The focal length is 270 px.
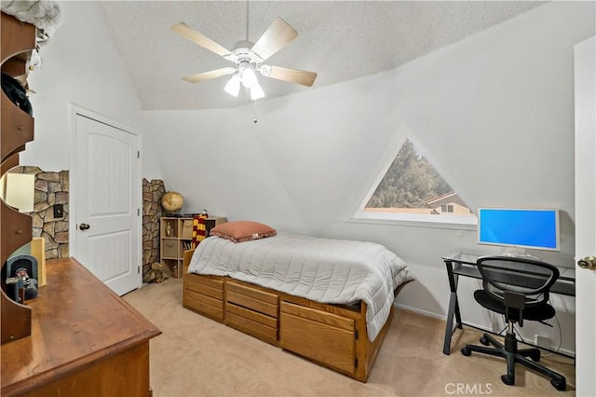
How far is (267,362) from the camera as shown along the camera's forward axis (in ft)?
6.91

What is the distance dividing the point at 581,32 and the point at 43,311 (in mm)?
3049

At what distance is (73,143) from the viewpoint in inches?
109

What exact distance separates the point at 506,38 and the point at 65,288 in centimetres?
292

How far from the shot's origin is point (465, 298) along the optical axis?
271cm

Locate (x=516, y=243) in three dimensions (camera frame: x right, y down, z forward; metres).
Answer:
(1.80, 0.37, 2.25)

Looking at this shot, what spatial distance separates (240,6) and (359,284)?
2355 millimetres

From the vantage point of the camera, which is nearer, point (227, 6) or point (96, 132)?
point (227, 6)

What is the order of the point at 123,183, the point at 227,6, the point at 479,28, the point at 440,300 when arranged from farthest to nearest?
the point at 123,183, the point at 440,300, the point at 227,6, the point at 479,28

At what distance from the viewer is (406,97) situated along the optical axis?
238cm

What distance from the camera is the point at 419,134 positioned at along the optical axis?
8.25ft

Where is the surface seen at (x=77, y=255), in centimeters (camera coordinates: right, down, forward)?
(-229, 60, 284)

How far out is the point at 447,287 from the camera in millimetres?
2789

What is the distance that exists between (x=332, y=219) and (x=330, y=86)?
161cm

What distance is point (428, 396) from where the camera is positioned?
1772 millimetres

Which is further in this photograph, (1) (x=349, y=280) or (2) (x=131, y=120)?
(2) (x=131, y=120)

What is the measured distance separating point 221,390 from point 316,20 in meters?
2.76

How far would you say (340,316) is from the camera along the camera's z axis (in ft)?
6.47

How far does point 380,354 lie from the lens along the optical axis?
7.30 feet

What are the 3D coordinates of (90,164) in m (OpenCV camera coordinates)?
(-2.26, -0.37, 2.98)

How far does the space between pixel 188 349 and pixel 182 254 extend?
2.13 meters

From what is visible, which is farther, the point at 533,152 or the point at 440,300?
the point at 440,300

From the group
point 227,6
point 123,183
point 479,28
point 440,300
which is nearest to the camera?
point 479,28
